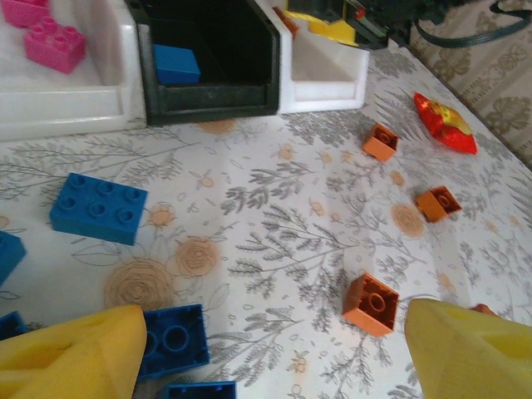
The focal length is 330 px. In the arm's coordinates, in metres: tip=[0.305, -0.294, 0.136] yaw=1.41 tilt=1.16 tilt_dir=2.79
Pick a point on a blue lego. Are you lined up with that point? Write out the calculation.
Blue lego: at (176, 64)
Going straight down, the gripper lands at: (192, 383)
Offset right in the image: about -0.054 m
Offset up in the image: about 0.223 m
Image right, in the arm's axes = (cos(yaw), sin(yaw)) = (cos(1.41), sin(1.41)) = (0.160, 0.987)
Image up, in the arm's axes = (-sin(yaw), cos(yaw)) = (-0.987, 0.160)
Move = offset right * image right + offset up * image up = -0.054 * (0.160, 0.987) + 0.223 * (-0.987, 0.160) = (-0.229, -0.018) m
Goal = tip + move = (0.305, -0.294) + (-0.229, -0.018) = (0.076, -0.312) m
Distance to move = sqrt((-0.229)^2 + (-0.018)^2) = 0.230 m
Lined up (within 0.02 m)? 0.230 >= 0.02, so no
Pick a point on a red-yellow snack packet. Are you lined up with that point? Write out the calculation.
Red-yellow snack packet: at (445, 123)
Going straight down, the gripper lands at: (192, 383)
Offset right in the image: about 0.292 m
Offset up in the image: about 0.321 m
Image right, in the arm's axes = (cos(yaw), sin(yaw)) = (cos(1.41), sin(1.41)) = (0.160, 0.987)
Image up, in the arm's axes = (-sin(yaw), cos(yaw)) = (-0.987, 0.160)
Move = offset right * image right + offset up * image up = 0.292 * (0.160, 0.987) + 0.321 * (-0.987, 0.160) = (-0.270, 0.340) m
Goal = tip + move = (0.305, -0.294) + (-0.270, 0.340) = (0.035, 0.046) m
Distance to move = sqrt((-0.270)^2 + 0.340^2) = 0.434 m
Lined up (within 0.02 m)? 0.434 >= 0.02, so no
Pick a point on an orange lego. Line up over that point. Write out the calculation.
Orange lego: at (371, 303)
Going straight down, the gripper lands at: (192, 383)
Offset right in the image: about 0.114 m
Offset up in the image: about 0.052 m
Image right, in the arm's axes = (cos(yaw), sin(yaw)) = (cos(1.41), sin(1.41)) = (0.160, 0.987)
Image up, in the arm's axes = (-sin(yaw), cos(yaw)) = (-0.987, 0.160)
Move = offset right * image right + offset up * image up = 0.114 * (0.160, 0.987) + 0.052 * (-0.987, 0.160) = (-0.033, 0.121) m
Goal = tip + move = (0.305, -0.294) + (-0.033, 0.121) = (0.272, -0.173) m
Distance to move = sqrt((-0.033)^2 + 0.121^2) = 0.125 m
Lined up before the move (within 0.02 m)? 0.125 >= 0.02, so no
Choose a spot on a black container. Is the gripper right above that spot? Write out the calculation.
Black container: at (208, 96)
Going straight down, the gripper lands at: (192, 383)
Offset right in the image: about -0.025 m (measured parallel to the ground, though from here the point appears right of the landing spot)
Offset up in the image: about 0.191 m
Image right, in the arm's axes = (cos(yaw), sin(yaw)) = (cos(1.41), sin(1.41)) = (0.160, 0.987)
Image up, in the arm's axes = (-sin(yaw), cos(yaw)) = (-0.987, 0.160)
Move = offset right * image right + offset up * image up = -0.025 * (0.160, 0.987) + 0.191 * (-0.987, 0.160) = (-0.193, 0.006) m
Goal = tip + move = (0.305, -0.294) + (-0.193, 0.006) = (0.112, -0.288) m
Distance to move = sqrt((-0.193)^2 + 0.006^2) = 0.193 m
Lined up (within 0.02 m)? 0.193 >= 0.02, so no
